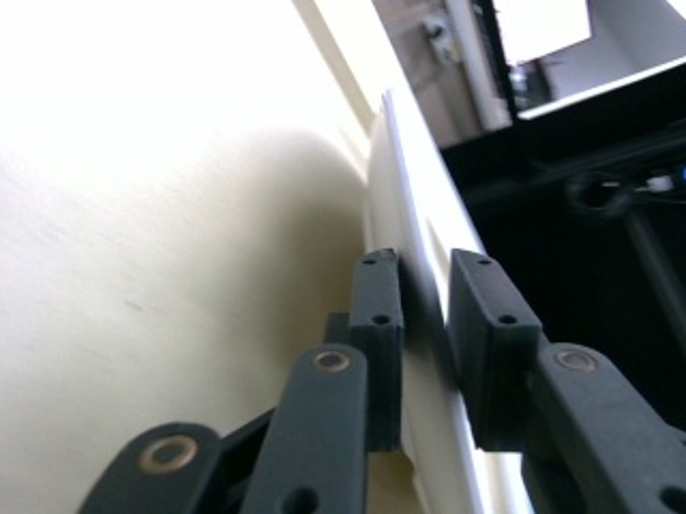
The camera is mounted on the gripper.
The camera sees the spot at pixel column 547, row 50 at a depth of 1.66 m.
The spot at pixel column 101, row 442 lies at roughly 0.09 m from the camera.
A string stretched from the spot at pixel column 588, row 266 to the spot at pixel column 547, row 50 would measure 0.88 m.
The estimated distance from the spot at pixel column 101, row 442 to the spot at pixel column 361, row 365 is 0.05 m.
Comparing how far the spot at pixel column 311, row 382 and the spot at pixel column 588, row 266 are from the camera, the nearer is the spot at pixel column 311, row 382.
